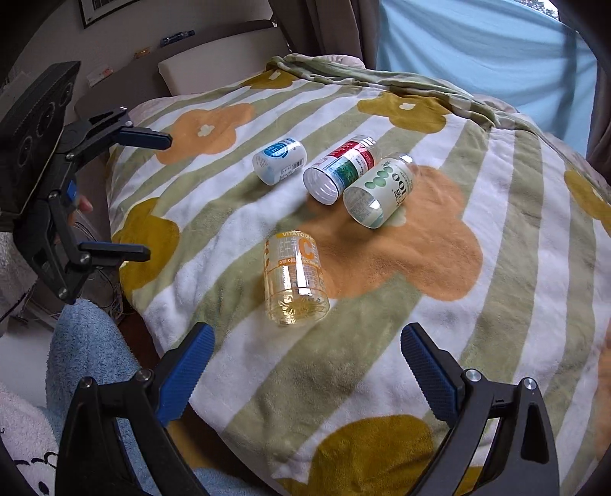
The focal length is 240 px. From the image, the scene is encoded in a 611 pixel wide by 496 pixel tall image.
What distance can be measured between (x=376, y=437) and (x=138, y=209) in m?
0.543

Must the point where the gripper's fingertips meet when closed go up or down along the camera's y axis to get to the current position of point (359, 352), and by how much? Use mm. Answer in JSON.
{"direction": "down", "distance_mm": 47}

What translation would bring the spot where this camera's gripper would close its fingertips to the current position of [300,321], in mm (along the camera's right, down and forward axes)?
(-7, 26, 105)

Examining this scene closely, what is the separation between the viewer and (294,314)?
22.1cm

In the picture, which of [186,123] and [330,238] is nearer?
[330,238]

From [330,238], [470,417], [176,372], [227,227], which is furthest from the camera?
[227,227]

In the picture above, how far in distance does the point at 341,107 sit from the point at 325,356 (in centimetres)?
57.6

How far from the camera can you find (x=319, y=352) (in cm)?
20.6

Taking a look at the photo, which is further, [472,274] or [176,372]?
[472,274]

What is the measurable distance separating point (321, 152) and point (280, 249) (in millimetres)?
277

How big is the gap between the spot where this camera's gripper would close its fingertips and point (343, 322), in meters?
0.103

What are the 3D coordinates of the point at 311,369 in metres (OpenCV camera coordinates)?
(0.005, 0.100, 0.199)

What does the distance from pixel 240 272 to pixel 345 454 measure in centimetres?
23.4

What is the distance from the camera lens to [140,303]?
0.275 m

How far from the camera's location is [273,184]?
37.1 centimetres

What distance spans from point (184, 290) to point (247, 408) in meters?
0.173

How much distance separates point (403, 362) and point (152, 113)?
0.905 m

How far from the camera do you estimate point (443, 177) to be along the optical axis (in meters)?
0.325

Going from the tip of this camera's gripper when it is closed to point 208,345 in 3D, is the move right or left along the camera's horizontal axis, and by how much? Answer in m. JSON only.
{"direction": "left", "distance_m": 0.050}

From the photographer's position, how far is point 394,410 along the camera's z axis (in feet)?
0.531

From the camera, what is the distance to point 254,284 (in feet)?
0.883

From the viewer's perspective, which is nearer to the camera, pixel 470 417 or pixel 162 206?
pixel 470 417

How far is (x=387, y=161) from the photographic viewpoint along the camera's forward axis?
277mm

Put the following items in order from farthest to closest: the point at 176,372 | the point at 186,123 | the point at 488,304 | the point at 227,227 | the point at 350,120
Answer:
the point at 186,123
the point at 350,120
the point at 227,227
the point at 488,304
the point at 176,372

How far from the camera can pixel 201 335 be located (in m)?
0.099

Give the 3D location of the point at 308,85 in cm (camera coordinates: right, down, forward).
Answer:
(0.7, -59.2, 63.3)

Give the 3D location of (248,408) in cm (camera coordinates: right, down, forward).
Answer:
(-5.8, 14.8, 19.6)
